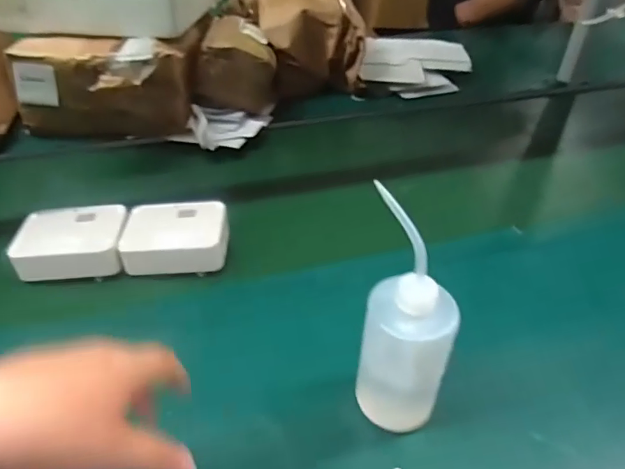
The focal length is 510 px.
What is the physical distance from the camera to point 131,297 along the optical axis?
0.606 meters

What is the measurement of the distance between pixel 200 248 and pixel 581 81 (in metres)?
0.984

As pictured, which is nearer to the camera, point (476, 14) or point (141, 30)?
point (141, 30)

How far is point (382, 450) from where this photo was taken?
50.5 centimetres

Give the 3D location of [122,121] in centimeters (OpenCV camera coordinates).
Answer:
(-34.8, -20.8, 92.4)

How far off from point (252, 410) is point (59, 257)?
308 millimetres

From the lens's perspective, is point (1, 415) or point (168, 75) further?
point (168, 75)

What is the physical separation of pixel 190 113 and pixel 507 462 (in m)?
0.712

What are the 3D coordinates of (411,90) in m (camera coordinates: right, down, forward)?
(0.208, -0.304, 1.069)

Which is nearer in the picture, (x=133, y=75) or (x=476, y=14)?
(x=133, y=75)

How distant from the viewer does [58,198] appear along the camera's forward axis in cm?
88.7

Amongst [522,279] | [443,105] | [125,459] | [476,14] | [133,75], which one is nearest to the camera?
[125,459]

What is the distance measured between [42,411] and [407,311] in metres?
0.269

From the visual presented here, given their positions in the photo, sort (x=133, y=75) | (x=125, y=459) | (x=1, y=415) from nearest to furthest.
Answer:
1. (x=1, y=415)
2. (x=125, y=459)
3. (x=133, y=75)

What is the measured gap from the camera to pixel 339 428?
519 millimetres

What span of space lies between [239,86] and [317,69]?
19.0 centimetres

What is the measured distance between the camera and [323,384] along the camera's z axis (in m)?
0.544

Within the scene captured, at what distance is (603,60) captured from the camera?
151.4 centimetres

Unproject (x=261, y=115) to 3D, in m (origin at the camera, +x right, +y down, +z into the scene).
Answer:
(-0.098, -0.228, 0.966)

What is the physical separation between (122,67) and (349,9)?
1.548ft

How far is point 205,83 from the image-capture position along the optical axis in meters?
0.915

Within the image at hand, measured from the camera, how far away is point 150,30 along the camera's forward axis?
83.7 centimetres

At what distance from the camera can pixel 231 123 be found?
0.919 meters
